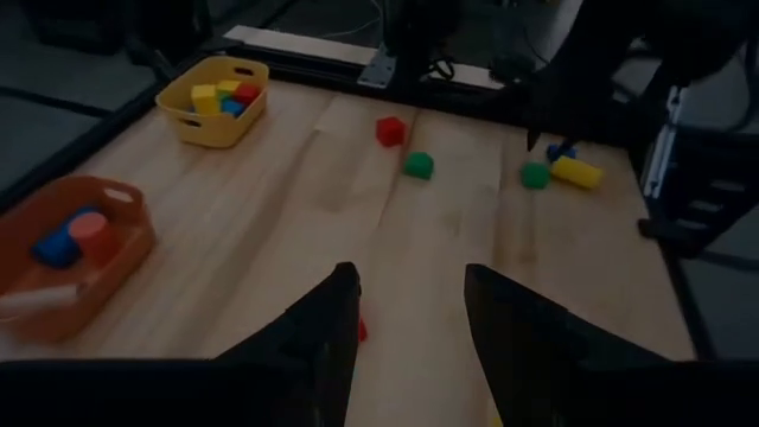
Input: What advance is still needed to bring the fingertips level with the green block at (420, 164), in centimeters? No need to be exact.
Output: 40 centimeters in the pointing direction.
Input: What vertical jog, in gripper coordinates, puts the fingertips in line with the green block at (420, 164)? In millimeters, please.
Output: Move the gripper 52 millimeters down.
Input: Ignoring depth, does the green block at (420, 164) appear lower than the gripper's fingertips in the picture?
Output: No.
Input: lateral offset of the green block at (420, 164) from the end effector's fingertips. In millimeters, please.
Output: That's 39 millimeters right.
